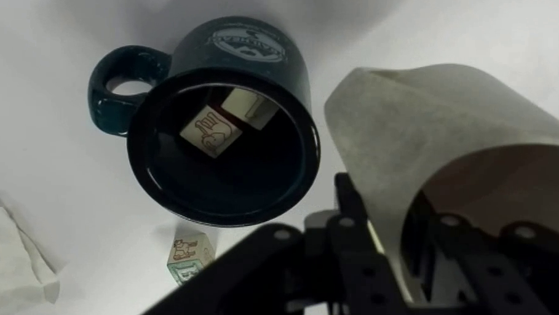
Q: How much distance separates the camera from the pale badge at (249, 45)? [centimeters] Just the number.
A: 25.2
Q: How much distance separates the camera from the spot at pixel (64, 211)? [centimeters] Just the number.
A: 40.1
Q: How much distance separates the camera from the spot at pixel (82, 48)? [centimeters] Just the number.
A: 30.7
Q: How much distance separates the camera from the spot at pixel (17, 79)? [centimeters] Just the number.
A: 32.2
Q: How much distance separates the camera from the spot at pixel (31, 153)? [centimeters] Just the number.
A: 36.3
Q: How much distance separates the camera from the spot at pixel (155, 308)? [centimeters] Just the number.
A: 9.6
